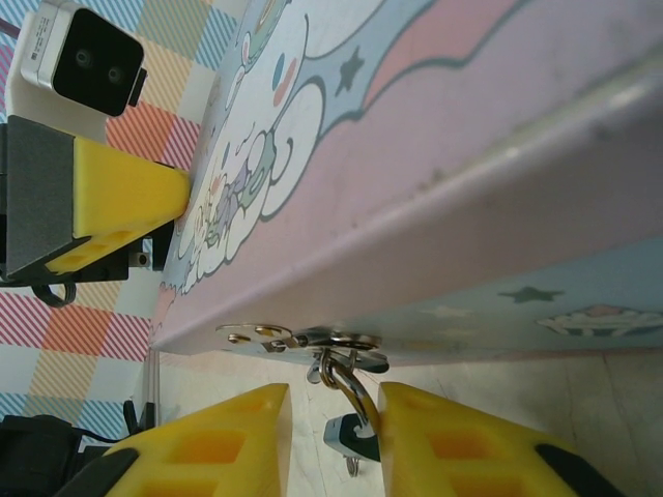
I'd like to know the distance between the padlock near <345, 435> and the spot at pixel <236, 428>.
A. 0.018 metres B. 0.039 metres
B.
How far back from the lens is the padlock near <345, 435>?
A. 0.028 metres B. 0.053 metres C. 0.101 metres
C.
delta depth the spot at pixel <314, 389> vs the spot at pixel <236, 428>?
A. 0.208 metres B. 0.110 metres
B.
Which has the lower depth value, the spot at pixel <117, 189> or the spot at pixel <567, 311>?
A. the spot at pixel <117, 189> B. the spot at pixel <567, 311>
B.
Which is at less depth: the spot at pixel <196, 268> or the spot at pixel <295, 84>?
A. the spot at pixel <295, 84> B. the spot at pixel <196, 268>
A.
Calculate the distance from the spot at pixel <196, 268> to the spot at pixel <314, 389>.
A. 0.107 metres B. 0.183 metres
A.
